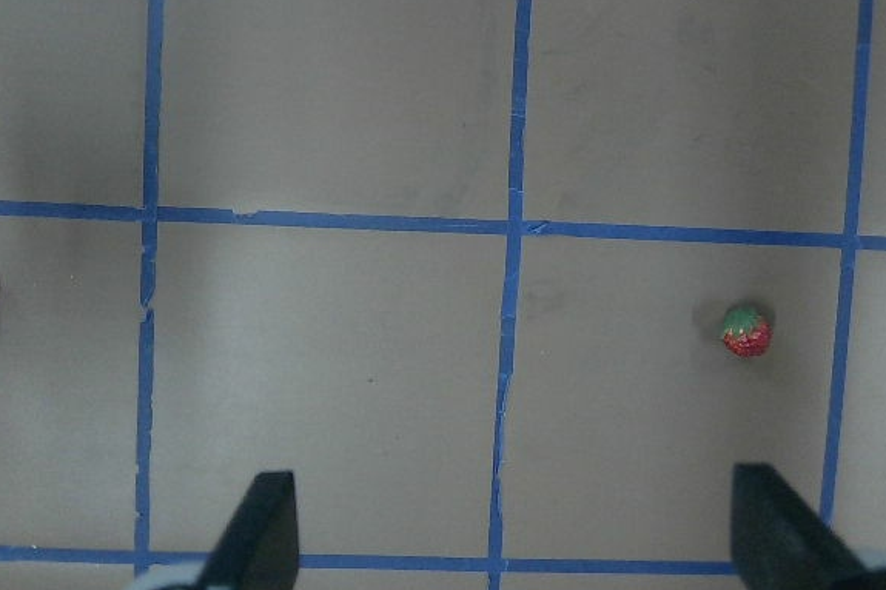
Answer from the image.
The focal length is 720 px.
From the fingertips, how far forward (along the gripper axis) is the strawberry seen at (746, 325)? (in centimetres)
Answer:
31.0 centimetres
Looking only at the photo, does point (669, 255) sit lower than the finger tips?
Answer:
No
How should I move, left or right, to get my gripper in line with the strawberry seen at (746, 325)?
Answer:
Right
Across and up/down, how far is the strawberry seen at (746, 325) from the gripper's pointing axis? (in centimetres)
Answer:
Right: 17.6 centimetres, then down: 3.9 centimetres
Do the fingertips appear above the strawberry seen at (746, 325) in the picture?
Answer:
No
